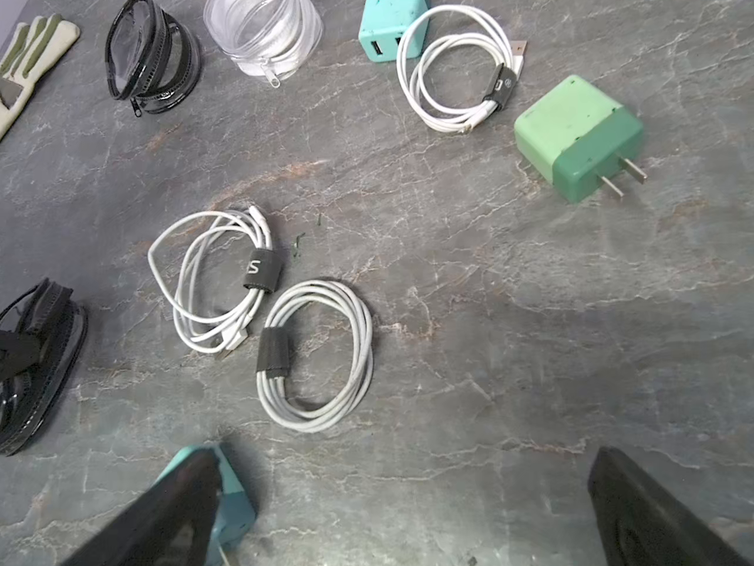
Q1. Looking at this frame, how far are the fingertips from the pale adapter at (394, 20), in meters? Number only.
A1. 0.253

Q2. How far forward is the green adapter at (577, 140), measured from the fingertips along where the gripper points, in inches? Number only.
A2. 5.0

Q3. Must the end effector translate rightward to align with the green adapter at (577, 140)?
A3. Yep

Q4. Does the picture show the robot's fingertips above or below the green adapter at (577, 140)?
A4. Below

